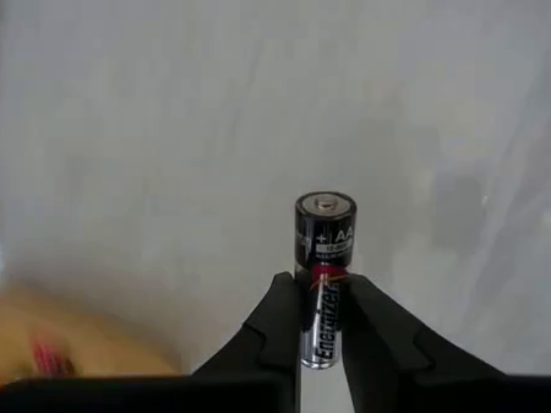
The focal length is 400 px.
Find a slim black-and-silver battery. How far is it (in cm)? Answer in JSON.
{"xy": [326, 208], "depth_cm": 9.1}
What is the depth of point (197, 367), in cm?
20.8
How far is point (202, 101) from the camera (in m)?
0.179
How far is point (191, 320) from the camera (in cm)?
20.2
